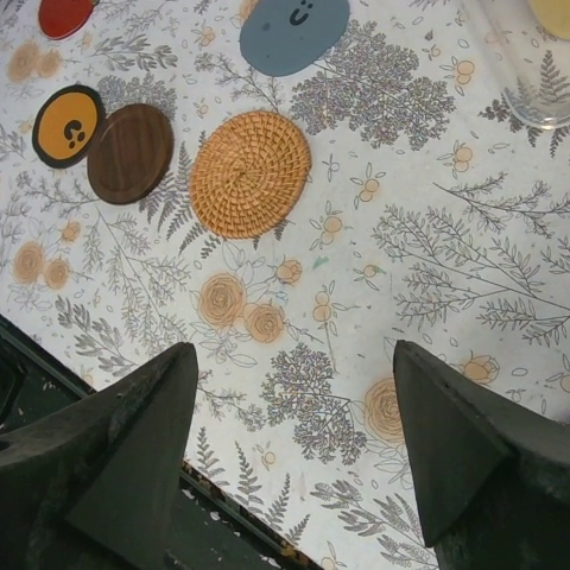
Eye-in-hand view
the glossy brown wooden coaster at column 133, row 147 offset left or right of the gripper: Left by 0.14 meters.
required lateral move for the woven coaster at column 252, row 165: Left.
tool tip to the grey-blue coaster at column 293, row 29: 0.33 meters.
the glossy brown wooden coaster at column 133, row 147 forward offset from fingertips along the tool axis: 0.29 meters.
TCP approach offset of the woven coaster at column 252, row 165: 0.23 meters.
